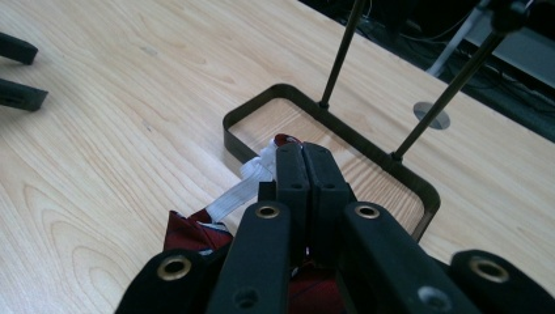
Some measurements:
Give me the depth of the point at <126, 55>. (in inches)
13.6 in

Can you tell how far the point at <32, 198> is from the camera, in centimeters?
22.9 cm

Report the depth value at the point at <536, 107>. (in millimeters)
1536 mm

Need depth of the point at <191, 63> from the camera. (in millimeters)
352 mm

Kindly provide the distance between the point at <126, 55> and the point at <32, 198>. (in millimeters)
195 mm

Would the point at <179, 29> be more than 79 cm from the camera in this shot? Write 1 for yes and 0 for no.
0

